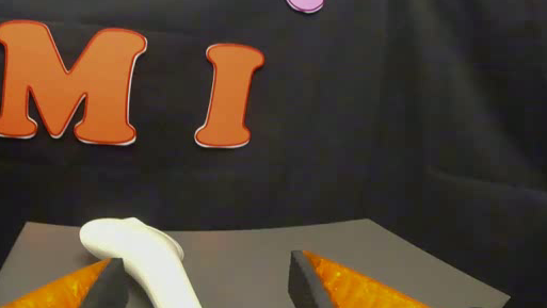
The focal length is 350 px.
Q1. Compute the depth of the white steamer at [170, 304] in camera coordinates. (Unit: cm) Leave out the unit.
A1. 25

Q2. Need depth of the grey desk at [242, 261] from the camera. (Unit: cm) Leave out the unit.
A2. 43

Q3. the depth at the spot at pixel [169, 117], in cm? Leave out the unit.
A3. 87

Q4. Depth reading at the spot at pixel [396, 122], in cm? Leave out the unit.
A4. 121

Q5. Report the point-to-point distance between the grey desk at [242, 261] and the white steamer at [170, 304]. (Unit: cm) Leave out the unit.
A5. 18

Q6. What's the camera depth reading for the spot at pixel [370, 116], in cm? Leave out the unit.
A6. 122

